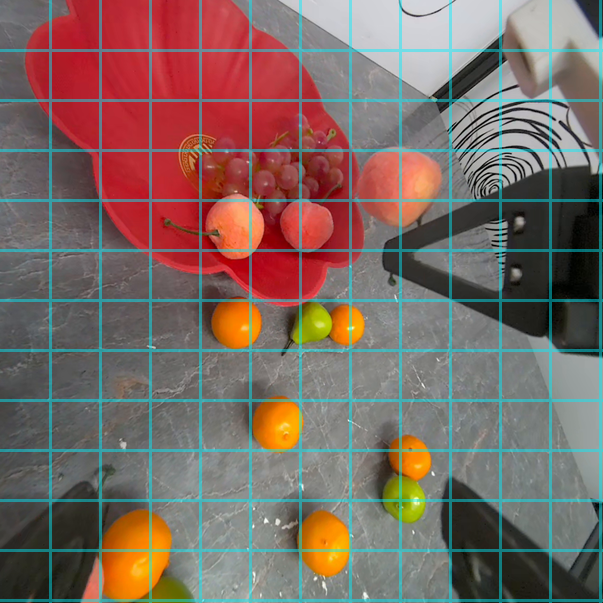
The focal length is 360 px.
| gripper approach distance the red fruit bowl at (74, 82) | 6.9 in |
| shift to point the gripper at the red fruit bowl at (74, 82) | Left 4.4 in, up 3.9 in |
